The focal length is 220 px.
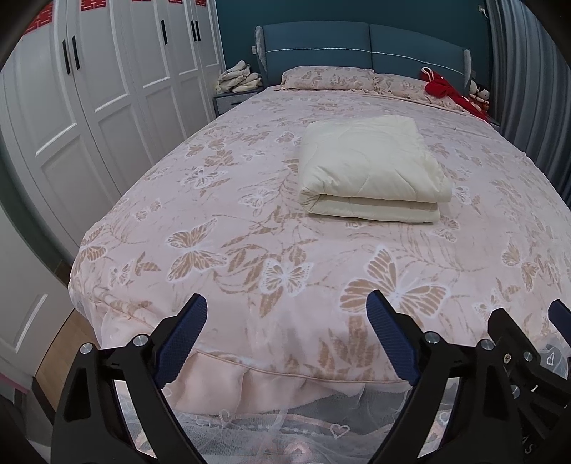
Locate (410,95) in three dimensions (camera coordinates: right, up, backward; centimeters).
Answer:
(86.3, 94.2, -112.1)

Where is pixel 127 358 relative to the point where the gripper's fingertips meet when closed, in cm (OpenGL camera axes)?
(-5.6, -1.0, 7.7)

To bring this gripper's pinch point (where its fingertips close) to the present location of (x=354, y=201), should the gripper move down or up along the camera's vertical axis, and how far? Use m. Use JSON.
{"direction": "up", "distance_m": 0.083}

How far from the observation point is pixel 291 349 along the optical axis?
0.726 ft

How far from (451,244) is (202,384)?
41.5 cm

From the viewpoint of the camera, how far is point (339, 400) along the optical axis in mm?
182

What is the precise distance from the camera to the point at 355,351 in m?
0.21

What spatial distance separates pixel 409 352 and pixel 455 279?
277 millimetres

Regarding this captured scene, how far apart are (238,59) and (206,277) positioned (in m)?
2.27

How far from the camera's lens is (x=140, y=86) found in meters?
0.91

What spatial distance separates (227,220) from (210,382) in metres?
0.27

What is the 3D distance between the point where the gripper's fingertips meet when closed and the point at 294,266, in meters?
0.17

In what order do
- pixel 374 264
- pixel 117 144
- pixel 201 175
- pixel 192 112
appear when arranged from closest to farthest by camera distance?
pixel 374 264
pixel 201 175
pixel 117 144
pixel 192 112

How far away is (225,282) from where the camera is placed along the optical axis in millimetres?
285

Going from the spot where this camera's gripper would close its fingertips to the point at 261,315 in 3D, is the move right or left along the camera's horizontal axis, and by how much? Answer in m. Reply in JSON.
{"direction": "left", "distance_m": 0.029}

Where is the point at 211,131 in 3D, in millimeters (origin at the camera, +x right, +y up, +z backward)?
(-291, 395, -764)

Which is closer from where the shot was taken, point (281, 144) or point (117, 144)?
point (281, 144)

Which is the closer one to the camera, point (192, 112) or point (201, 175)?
point (201, 175)

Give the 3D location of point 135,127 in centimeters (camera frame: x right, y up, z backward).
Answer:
(-90.4, 62.8, -98.8)

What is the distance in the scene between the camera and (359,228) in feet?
1.12

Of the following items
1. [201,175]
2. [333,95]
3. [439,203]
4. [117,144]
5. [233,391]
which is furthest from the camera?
[333,95]

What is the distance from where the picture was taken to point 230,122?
0.82m

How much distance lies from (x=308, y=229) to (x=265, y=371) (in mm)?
221

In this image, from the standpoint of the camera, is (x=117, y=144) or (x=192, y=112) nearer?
(x=117, y=144)

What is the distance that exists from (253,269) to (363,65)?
1881 millimetres

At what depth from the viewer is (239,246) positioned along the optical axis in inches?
13.09

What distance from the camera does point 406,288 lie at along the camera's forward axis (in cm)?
25.3
